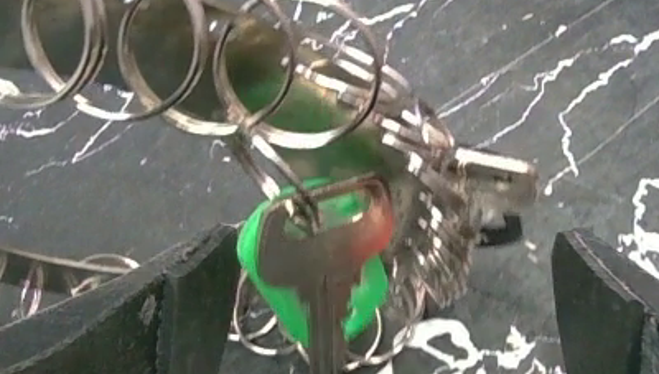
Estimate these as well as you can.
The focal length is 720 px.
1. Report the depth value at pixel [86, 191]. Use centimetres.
Roughly 24.4 cm.
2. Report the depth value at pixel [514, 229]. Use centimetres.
Roughly 19.0 cm.
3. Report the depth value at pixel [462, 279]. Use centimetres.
Roughly 17.8 cm.
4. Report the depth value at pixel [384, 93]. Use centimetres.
Roughly 14.4 cm.
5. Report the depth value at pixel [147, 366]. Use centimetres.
Roughly 10.4 cm.
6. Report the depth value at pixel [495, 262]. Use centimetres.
Roughly 18.8 cm.
